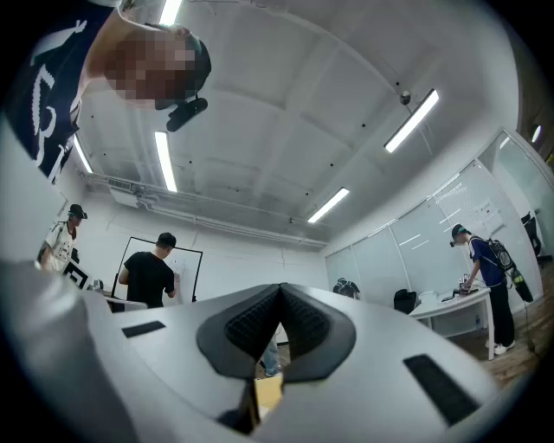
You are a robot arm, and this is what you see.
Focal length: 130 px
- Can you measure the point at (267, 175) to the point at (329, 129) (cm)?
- 195.3 cm.
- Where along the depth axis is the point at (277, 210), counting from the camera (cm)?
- 486.8 cm.
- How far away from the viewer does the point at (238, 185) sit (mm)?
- 3847 mm.
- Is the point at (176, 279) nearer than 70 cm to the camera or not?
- No.
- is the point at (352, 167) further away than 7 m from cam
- No.
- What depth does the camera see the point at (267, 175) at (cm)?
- 355.8 cm.
